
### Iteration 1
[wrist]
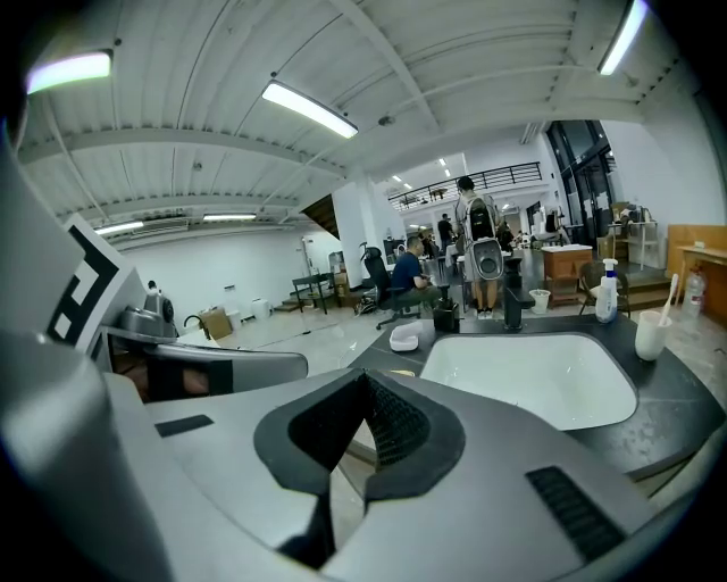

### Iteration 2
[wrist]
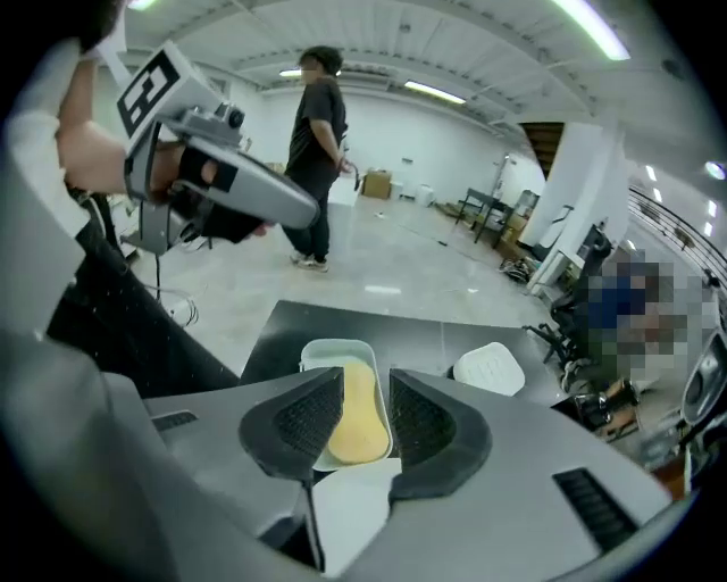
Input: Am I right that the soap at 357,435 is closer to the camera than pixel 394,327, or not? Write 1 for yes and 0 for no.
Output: 1
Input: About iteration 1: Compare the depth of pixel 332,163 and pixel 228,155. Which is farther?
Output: Pixel 332,163.
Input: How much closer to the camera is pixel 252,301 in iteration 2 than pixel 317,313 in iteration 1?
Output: 269 centimeters.
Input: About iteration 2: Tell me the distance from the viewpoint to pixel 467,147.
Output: Approximately 350 centimeters.
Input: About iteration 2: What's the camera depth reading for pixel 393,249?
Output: Approximately 204 centimeters.
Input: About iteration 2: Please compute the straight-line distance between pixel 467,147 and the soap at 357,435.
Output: Approximately 580 centimeters.
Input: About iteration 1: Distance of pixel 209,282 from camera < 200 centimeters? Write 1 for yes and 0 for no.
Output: 0
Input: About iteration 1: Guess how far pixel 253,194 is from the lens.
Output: Approximately 310 centimeters.
